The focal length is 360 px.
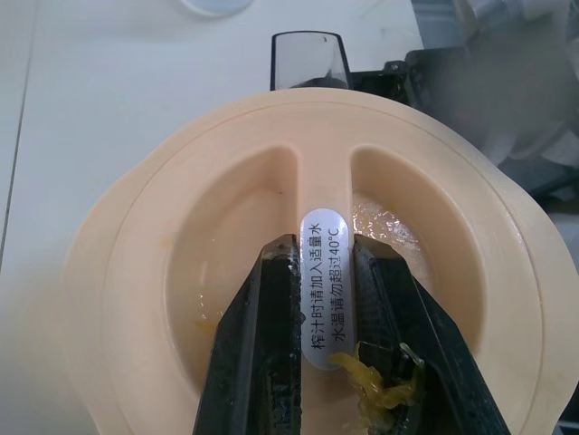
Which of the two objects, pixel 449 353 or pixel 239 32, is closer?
pixel 449 353

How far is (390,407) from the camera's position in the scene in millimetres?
65

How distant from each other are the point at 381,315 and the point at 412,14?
0.40 meters

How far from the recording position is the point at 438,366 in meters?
0.06

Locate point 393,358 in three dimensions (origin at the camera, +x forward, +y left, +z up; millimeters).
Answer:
(64, -19, -25)

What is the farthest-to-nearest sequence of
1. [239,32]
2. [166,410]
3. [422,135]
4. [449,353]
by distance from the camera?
[239,32] → [422,135] → [166,410] → [449,353]

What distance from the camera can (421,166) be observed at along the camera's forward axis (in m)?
0.11

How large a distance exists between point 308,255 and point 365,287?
0.02 m

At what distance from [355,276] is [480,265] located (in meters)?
0.04

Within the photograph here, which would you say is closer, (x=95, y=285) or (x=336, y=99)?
(x=95, y=285)

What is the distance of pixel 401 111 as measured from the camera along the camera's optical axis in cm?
11.7

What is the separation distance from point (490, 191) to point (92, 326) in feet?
0.39

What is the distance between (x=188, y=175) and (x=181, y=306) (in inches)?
1.49

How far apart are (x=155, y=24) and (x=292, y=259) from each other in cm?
34.0

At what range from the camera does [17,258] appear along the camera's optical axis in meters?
0.26

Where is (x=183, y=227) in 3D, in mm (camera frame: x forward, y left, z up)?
(102, 30, -3)

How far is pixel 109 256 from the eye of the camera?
0.10m

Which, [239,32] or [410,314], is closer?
[410,314]

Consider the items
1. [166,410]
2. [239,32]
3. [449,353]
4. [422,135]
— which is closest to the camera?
[449,353]

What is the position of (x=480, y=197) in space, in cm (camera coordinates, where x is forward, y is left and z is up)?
(10.7, -5.8, 0.6)

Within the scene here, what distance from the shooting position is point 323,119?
11.4 cm

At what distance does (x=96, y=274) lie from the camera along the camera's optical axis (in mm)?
94

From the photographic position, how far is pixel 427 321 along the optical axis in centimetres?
6.5
